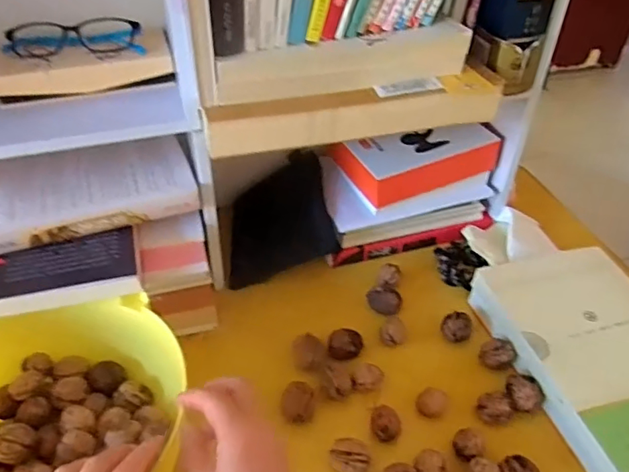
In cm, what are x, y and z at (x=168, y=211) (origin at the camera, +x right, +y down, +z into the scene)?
(-14.4, -2.4, 52.2)

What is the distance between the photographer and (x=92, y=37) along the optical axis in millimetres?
520

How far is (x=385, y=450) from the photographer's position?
1.611 feet

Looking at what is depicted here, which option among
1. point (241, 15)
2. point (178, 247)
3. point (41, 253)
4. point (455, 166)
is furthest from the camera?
point (455, 166)

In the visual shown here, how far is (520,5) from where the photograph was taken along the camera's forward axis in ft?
1.660

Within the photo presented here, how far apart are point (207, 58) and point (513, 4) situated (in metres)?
0.297

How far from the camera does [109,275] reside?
1.587ft

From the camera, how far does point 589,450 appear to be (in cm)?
45.7

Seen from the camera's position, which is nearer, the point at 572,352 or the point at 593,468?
the point at 593,468

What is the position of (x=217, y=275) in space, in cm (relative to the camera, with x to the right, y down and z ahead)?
(-11.4, 4.7, 62.2)

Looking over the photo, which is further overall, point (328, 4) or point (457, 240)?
point (457, 240)

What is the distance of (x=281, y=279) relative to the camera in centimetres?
64.1

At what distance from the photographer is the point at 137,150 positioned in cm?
56.7

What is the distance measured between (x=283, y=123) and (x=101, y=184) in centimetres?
20.1

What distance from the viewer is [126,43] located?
525 mm

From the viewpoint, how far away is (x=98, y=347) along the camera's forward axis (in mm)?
540

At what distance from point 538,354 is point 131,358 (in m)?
0.405

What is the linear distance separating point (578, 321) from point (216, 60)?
439 mm

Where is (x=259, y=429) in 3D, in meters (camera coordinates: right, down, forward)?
(-0.037, 0.131, 0.357)

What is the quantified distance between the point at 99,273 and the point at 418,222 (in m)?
0.387

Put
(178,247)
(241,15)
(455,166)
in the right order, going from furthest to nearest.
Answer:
(455,166), (178,247), (241,15)

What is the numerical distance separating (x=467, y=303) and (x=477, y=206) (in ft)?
0.456

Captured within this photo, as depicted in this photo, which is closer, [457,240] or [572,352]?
[572,352]
